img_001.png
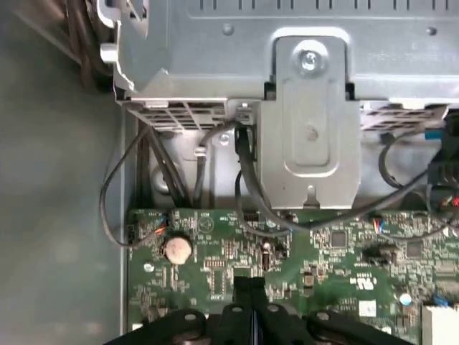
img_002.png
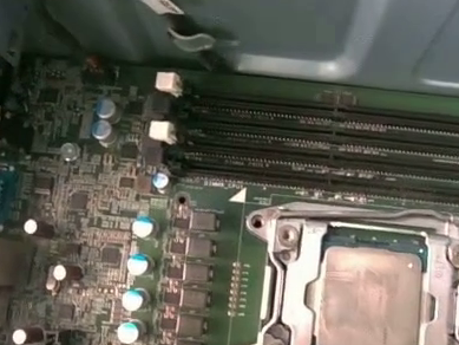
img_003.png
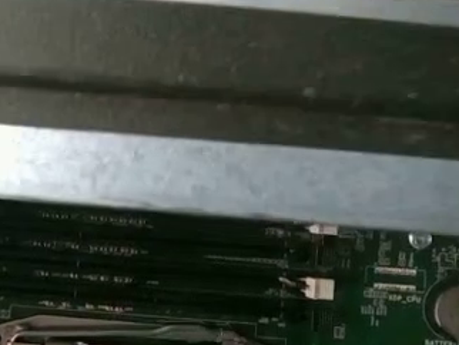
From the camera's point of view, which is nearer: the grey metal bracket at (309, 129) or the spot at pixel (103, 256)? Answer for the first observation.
grey metal bracket at (309, 129)
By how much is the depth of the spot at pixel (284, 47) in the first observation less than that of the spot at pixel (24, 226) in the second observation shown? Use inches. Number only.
2.3
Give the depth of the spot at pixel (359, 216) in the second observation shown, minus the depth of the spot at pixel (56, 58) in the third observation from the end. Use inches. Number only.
2.1
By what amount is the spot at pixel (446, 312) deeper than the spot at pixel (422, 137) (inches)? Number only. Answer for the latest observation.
6.0
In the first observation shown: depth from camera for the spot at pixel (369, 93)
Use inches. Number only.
5.5
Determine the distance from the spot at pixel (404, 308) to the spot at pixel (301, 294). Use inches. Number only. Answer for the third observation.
1.6
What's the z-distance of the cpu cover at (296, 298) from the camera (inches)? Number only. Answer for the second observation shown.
7.0
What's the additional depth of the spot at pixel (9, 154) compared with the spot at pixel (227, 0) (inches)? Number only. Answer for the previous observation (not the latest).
1.5
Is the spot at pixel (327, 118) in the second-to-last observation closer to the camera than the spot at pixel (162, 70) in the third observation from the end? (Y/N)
N.
